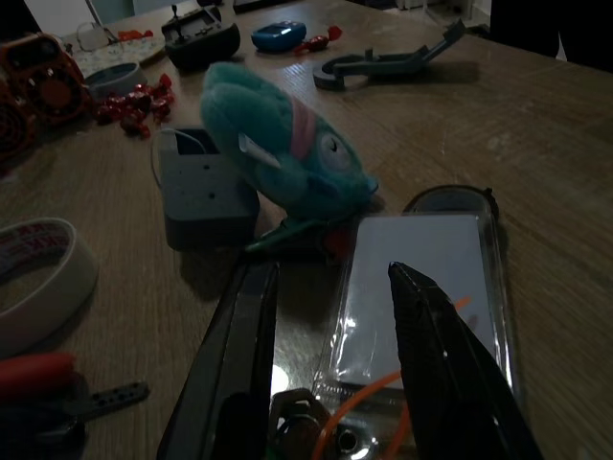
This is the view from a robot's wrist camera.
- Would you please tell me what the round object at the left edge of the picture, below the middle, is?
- It is a roll of pale tape.
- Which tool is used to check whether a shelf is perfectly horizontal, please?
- A spirit level
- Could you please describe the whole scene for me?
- A dimly lit wooden table is covered with assorted small items, including a teal plush toy, a grey box-like object, a roll of tape and some shiny red wrapped pieces. Two dark gripper fingers reach in from the bottom, near a clear plastic case with a pale panel and an orange strand. More objects sit towards the far end of the table.
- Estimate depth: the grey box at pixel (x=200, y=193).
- 8 inches
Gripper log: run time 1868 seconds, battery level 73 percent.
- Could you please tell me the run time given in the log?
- 1868 seconds
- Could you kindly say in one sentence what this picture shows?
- It shows a robot or hand-held gripper's view of a cluttered wooden table in dim light.
